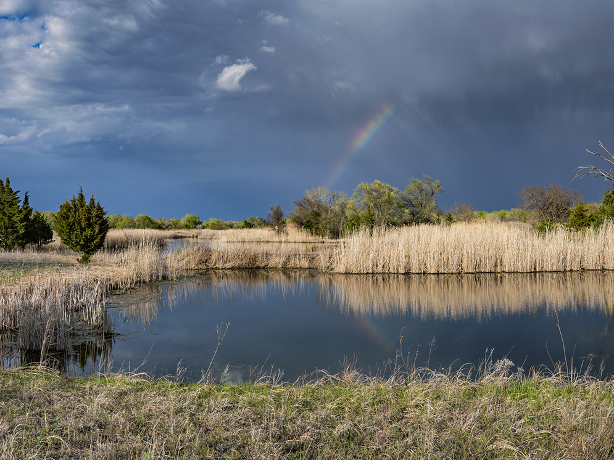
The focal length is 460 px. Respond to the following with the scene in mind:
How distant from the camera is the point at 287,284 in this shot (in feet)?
47.5

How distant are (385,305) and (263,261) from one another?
9.47 metres

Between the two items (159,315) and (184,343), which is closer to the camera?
(184,343)

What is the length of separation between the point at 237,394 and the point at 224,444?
1.16 m

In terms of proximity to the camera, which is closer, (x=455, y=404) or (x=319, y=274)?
(x=455, y=404)

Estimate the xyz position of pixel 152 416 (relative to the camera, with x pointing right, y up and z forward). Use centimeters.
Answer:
(-121, -146, 361)

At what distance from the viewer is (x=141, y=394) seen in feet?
13.7

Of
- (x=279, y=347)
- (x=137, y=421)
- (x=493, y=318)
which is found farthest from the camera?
(x=493, y=318)

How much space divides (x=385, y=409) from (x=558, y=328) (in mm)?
5643

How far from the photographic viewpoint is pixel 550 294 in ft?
37.2

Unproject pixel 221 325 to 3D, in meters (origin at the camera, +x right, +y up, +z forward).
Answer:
(-1.60, -1.81, 8.66)

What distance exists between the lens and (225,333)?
8.07 m

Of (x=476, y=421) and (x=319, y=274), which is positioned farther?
(x=319, y=274)

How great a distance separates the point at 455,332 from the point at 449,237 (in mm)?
8946

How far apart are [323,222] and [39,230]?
20.5 metres

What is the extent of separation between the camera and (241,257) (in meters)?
18.9

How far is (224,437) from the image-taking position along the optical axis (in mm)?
3258

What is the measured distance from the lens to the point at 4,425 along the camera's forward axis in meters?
3.29

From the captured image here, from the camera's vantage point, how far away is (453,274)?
50.4ft

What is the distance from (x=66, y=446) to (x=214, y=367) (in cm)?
299

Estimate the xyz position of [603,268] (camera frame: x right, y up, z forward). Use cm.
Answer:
(1040, -136, 1597)

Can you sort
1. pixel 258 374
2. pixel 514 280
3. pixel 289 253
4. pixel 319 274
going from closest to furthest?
pixel 258 374 → pixel 514 280 → pixel 319 274 → pixel 289 253

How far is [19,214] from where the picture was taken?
18605mm
